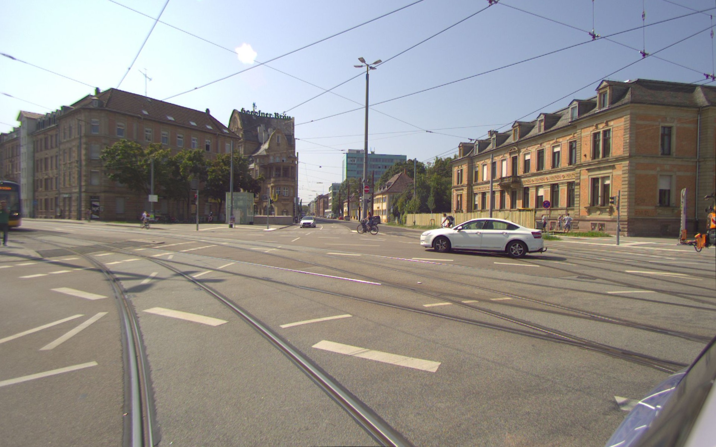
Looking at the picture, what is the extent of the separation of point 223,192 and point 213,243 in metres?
43.1

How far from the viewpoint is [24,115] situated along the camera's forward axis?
65.5 m

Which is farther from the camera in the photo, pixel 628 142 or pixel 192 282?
pixel 628 142

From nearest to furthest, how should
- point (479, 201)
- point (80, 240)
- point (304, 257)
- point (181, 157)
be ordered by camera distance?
1. point (304, 257)
2. point (80, 240)
3. point (181, 157)
4. point (479, 201)

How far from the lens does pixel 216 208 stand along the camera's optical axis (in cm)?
6765

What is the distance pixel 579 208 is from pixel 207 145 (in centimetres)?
6003

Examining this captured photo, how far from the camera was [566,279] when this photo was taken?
29.2 feet

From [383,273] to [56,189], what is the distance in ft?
228

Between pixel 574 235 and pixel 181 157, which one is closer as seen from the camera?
pixel 574 235

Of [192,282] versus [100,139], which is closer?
[192,282]

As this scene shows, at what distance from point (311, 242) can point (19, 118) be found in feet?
259

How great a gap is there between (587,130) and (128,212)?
60.0m

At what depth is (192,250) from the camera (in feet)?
48.0

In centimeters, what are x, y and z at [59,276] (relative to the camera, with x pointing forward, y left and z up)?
(825, 654, -123)

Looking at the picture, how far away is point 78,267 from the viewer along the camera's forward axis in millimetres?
9668

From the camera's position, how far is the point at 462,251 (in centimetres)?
1502

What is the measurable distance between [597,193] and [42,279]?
40.3 metres

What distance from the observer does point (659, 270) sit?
1041 centimetres

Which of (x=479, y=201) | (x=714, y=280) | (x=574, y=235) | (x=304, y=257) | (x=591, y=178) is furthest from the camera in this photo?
(x=479, y=201)

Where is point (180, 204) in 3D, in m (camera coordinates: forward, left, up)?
(62.24, 29.10, 2.37)

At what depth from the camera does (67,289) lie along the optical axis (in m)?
6.90

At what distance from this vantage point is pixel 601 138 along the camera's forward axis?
3432 cm

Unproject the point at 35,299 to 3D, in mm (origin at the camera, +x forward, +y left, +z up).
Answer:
(6099, 5233, -1279)
